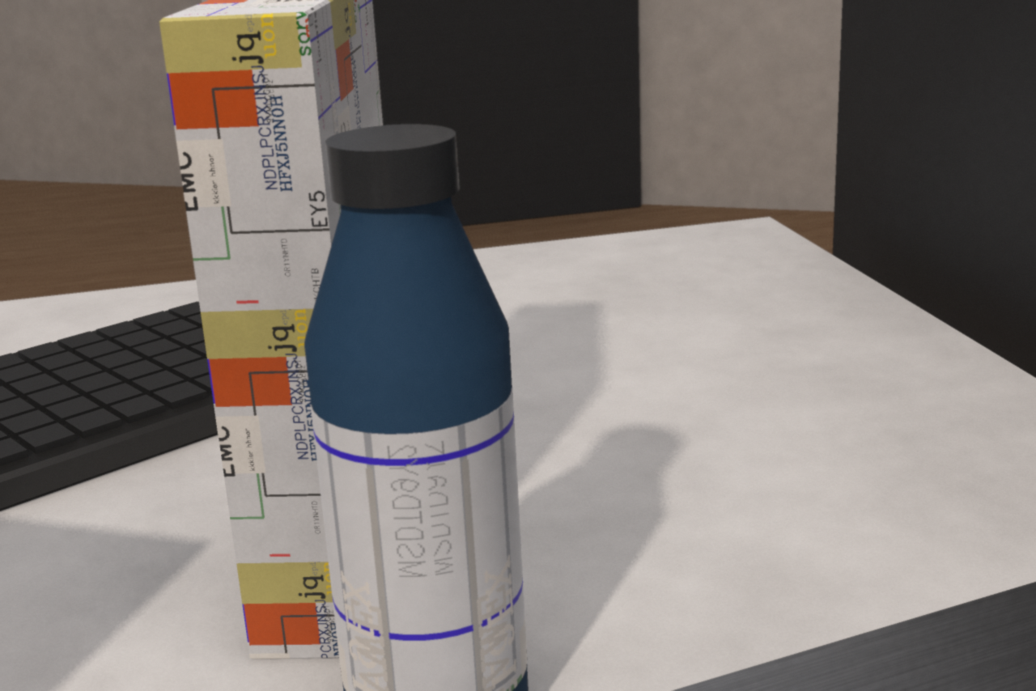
The depth of the box at (x=268, y=270) is 337 millimeters.
The bottle at (x=414, y=427) has a depth from the camera of 297 millimeters.
The spot at (x=364, y=289) is at a depth of 293 millimeters.
In this image, the depth of the spot at (x=466, y=226) is roughly 3440 millimeters.
The nearer to the camera, of the spot at (x=354, y=48) and the spot at (x=565, y=236), is the spot at (x=354, y=48).
Of the spot at (x=900, y=652) and the spot at (x=369, y=264), the one with the larger depth is the spot at (x=900, y=652).
The estimated distance from the bottle at (x=414, y=427) to the spot at (x=565, y=236) is 3027 millimeters.
The distance from the spot at (x=466, y=226) to the box at (x=268, y=270) is 3118 millimeters.
